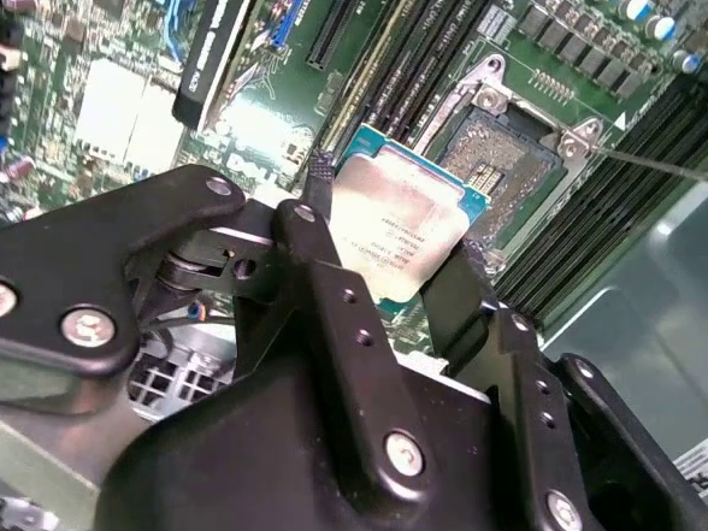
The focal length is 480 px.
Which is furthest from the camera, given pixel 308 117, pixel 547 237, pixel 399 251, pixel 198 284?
pixel 547 237

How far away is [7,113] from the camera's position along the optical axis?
0.716ft

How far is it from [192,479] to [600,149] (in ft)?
0.717

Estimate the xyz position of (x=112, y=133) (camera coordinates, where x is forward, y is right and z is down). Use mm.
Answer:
(216, -111, -61)

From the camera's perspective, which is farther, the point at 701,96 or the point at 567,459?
the point at 701,96

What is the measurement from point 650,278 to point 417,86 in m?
0.148

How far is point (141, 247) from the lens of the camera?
7.9cm

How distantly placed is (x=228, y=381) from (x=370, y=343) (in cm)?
26.6

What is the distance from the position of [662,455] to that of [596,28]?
0.172m

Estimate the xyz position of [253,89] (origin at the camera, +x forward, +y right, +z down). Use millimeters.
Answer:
(212, -45, -79)

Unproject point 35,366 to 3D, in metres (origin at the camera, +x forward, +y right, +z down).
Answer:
(0.055, -0.037, 0.012)

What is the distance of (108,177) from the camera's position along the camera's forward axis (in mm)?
238

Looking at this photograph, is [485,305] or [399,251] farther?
[399,251]

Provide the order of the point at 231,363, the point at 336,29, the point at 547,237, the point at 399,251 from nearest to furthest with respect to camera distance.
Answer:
the point at 399,251 < the point at 336,29 < the point at 547,237 < the point at 231,363

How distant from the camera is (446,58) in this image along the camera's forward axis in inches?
7.90

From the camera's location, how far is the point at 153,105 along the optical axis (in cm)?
21.0

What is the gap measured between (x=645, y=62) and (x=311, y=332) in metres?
0.204

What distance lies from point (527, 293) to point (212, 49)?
205mm

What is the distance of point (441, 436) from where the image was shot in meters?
0.078

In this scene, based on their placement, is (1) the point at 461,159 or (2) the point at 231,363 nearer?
(1) the point at 461,159

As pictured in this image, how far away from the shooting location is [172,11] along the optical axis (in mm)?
195

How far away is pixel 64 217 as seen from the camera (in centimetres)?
7.5

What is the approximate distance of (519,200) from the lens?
0.776 ft
